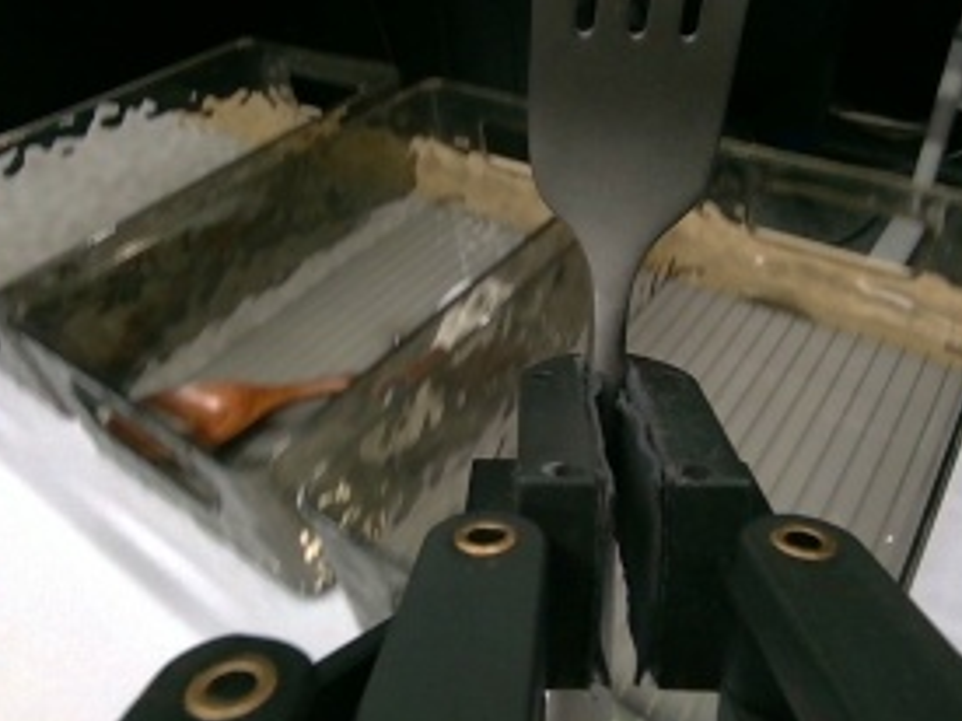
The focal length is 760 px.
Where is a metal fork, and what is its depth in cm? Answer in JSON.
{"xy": [631, 89], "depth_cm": 8.9}
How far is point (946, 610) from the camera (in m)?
0.257
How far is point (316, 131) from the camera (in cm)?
41.2
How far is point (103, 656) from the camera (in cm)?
26.8
